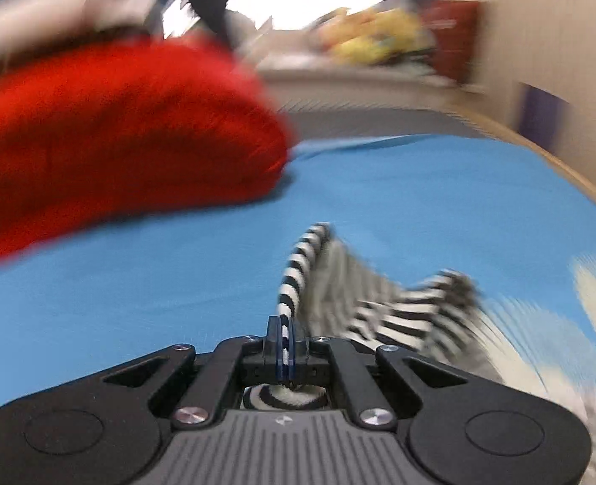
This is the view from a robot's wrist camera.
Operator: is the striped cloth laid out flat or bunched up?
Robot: it's bunched up, with part of it sticking upward.
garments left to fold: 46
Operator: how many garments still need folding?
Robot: 46 garments
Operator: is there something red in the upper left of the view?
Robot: yes, there is
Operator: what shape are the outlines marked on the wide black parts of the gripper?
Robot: oval
Operator: How far does the camera sit from the red blanket at column 118, row 135? Answer in mm.
Robot: 293
Operator: In terms of distance from the camera, does pixel column 47, row 87 exceed the blue bed sheet at column 422, row 194? (yes/no)
Robot: No.
